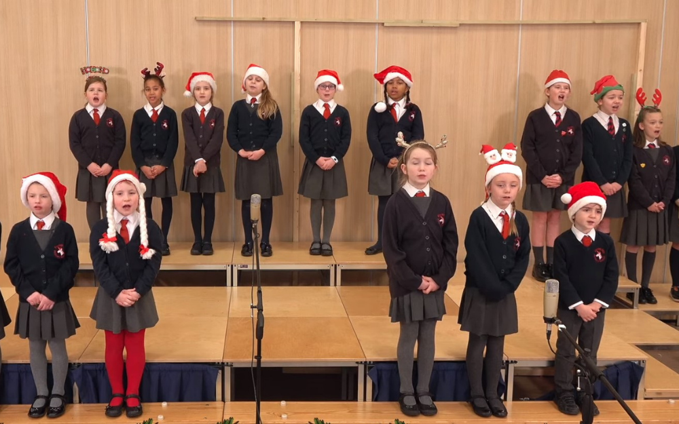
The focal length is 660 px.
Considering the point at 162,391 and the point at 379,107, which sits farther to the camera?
the point at 379,107

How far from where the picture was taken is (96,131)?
4.80 meters

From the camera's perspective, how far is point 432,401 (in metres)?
3.38

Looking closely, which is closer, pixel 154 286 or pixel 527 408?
pixel 527 408

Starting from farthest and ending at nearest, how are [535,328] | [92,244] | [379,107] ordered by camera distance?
[379,107] > [535,328] > [92,244]

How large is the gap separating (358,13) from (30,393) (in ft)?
12.0

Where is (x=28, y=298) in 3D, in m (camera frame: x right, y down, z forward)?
(-1.47, 0.41, 3.14)

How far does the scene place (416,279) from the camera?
320 centimetres

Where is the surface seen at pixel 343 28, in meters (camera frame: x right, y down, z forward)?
(0.03, -1.49, 5.38)

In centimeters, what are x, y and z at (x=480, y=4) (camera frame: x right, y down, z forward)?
(115, -170, 542)

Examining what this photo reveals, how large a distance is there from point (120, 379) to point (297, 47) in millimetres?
3057

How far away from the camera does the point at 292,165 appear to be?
5559 millimetres

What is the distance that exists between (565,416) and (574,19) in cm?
345

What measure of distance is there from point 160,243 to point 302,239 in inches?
94.1

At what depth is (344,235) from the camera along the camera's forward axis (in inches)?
223

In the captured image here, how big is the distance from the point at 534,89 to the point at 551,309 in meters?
3.53

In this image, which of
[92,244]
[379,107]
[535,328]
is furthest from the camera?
[379,107]

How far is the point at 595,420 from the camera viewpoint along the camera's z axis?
335 cm

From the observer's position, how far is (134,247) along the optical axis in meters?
3.19

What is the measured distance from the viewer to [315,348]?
144 inches

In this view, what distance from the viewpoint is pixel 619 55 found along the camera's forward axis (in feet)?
18.0

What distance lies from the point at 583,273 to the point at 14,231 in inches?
110

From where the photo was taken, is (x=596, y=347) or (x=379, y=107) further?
(x=379, y=107)
